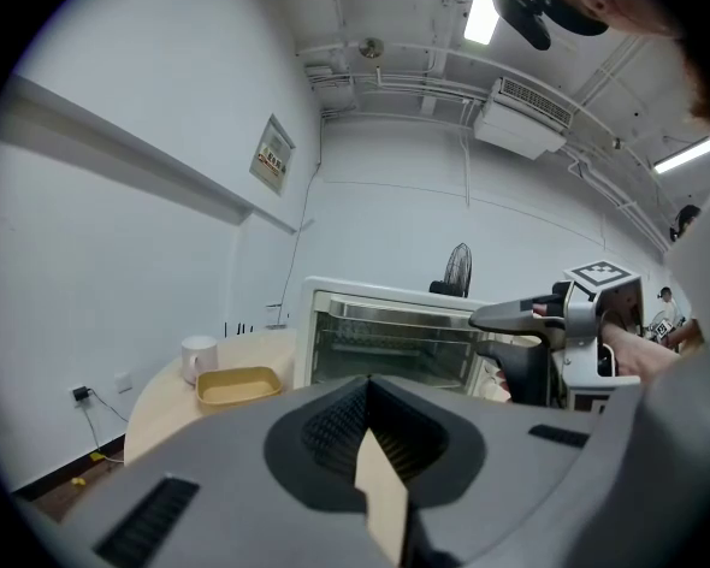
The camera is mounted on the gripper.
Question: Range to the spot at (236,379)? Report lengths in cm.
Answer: About 33.4cm

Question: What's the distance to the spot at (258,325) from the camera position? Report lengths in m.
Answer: About 1.474m

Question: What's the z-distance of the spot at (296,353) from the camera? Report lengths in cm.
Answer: About 27.5cm

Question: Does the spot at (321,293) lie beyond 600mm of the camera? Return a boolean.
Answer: False

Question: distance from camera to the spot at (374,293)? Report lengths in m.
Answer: About 0.278m

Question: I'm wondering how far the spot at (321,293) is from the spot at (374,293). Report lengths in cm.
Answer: About 8.1cm

